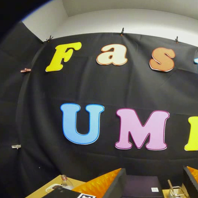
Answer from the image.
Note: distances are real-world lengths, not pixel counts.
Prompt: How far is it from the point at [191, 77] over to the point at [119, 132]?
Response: 67.6cm

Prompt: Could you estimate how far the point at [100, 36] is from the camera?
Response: 90.0cm

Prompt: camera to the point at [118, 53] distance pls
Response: 82.2cm

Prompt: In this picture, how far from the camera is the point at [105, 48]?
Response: 85.9cm

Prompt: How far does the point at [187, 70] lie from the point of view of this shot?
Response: 68.2cm

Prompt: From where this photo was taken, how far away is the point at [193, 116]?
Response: 60.6cm

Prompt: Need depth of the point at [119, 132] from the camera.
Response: 72.3cm

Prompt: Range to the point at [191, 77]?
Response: 66.6cm

